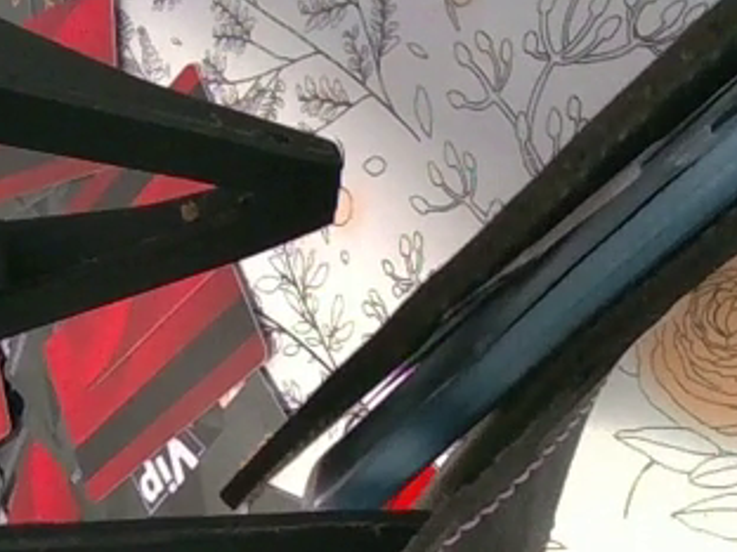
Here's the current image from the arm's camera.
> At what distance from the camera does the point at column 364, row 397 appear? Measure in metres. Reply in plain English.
About 0.128 m from the camera.
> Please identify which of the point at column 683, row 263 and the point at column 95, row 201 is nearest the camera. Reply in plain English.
Closer: the point at column 683, row 263
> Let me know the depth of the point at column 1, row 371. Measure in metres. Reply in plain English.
Estimated at 0.328 m.
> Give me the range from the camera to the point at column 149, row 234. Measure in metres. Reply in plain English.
About 0.170 m.
